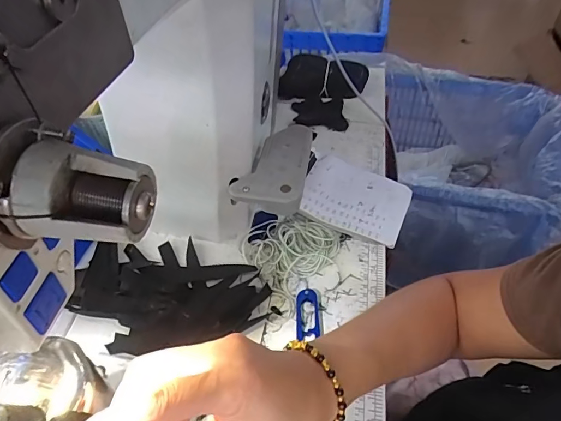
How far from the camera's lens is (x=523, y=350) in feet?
1.060

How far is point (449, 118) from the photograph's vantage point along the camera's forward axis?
0.969 m

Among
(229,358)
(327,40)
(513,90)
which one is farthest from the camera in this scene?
(327,40)

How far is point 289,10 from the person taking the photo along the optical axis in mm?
1951

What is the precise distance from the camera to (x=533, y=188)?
0.728m

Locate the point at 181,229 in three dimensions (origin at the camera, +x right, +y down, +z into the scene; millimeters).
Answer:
(-110, 21, 449)

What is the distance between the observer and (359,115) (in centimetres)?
59.5

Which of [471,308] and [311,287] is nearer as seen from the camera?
[471,308]

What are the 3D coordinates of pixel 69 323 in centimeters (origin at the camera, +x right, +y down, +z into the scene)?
(-19.8, 10.6, 37.9)

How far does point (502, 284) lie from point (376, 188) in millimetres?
202

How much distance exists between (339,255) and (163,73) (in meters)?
0.256

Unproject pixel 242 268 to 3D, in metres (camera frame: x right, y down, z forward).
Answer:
(-0.041, 0.062, 0.430)

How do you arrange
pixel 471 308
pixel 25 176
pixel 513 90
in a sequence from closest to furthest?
pixel 25 176
pixel 471 308
pixel 513 90

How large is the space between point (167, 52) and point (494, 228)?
0.634 m

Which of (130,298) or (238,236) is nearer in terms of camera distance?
(130,298)

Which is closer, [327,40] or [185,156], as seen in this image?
[185,156]

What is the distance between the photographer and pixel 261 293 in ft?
1.345

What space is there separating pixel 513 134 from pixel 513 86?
0.105 meters

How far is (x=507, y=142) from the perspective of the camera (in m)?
0.903

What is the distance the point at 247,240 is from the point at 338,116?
0.257 m

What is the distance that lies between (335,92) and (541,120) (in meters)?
0.471

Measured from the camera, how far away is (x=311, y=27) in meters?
2.107

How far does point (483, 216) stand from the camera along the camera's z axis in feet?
2.326
